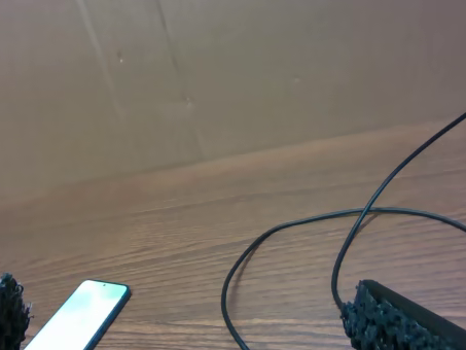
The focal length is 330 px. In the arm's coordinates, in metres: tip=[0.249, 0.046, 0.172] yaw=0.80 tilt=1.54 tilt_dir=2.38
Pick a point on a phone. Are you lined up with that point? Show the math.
Phone: pixel (65, 341)
Spot straight below the gripper: below the picture
Gap right in the picture ≈ -0.188 m
Gap up in the picture ≈ 0.152 m
Picture right, in the arm's axes = (cos(yaw), sin(yaw)) = (cos(0.80), sin(0.80)) = (0.697, 0.717)
Picture up, in the arm's axes = (-sin(yaw), cos(yaw)) = (-0.717, 0.697)
Move = gap right × picture right + gap up × picture up = -0.188 × (0.697, 0.717) + 0.152 × (-0.717, 0.697) = (-0.240, -0.029) m
Goal = tip + move = (0.249, 0.046) + (-0.240, -0.029) = (0.009, 0.017) m
Length of the move = √((-0.240)² + (-0.029)²) = 0.242 m
Lined up (within 0.02 m)? 0.242 ≥ 0.02, so no
